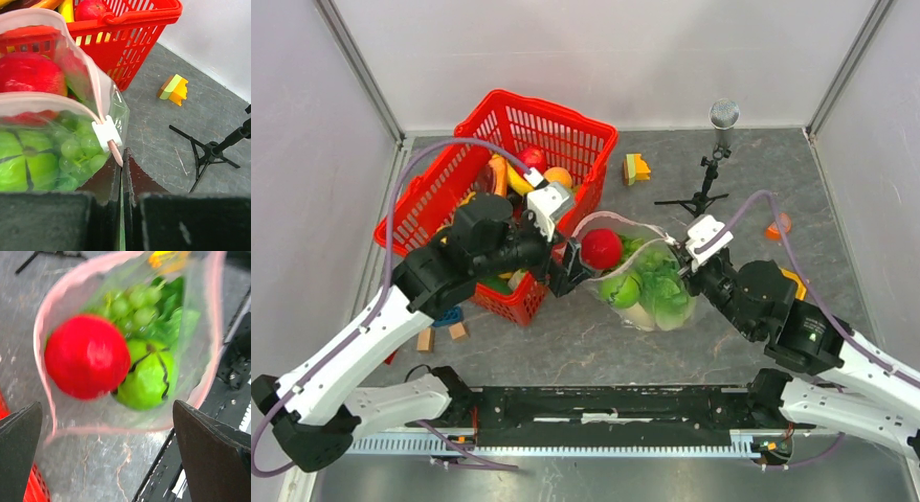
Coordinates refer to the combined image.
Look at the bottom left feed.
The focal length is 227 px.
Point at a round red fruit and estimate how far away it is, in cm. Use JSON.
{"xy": [87, 355], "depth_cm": 17.3}
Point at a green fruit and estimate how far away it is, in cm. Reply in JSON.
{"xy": [146, 376], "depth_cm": 21.6}
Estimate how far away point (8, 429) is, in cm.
9.8
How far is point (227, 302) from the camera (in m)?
0.55
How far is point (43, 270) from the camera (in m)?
0.49
